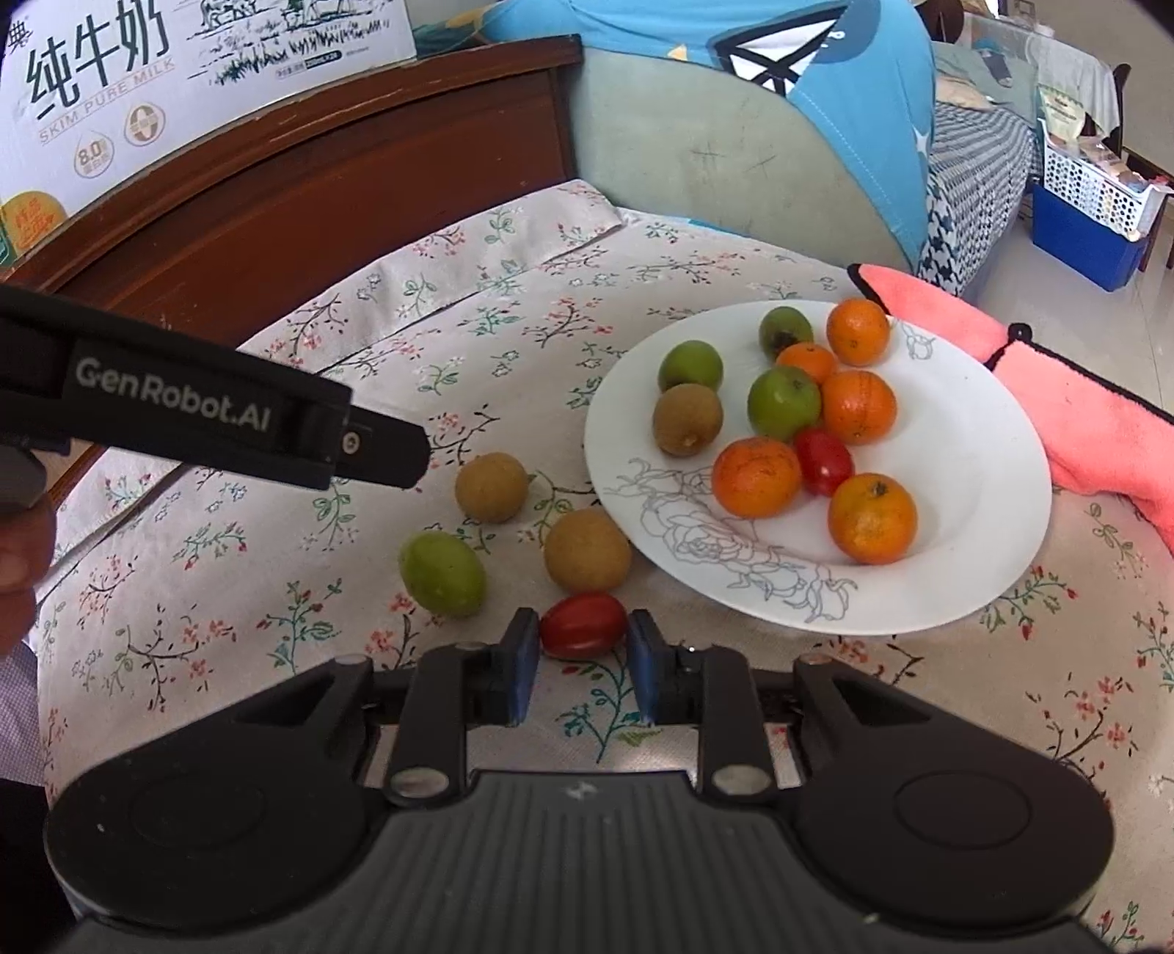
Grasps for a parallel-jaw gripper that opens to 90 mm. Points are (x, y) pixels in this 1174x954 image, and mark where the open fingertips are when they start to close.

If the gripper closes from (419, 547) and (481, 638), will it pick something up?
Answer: Yes

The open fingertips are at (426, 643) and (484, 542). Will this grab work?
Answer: Yes

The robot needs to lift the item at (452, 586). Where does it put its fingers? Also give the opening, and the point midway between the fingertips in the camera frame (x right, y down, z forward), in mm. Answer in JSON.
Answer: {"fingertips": [[392, 622], [508, 556]], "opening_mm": 49, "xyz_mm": [-45, 34, 188]}

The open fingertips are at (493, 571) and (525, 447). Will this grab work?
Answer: No

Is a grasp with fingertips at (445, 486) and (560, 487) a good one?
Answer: Yes

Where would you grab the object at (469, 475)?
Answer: [[419, 500], [582, 494]]

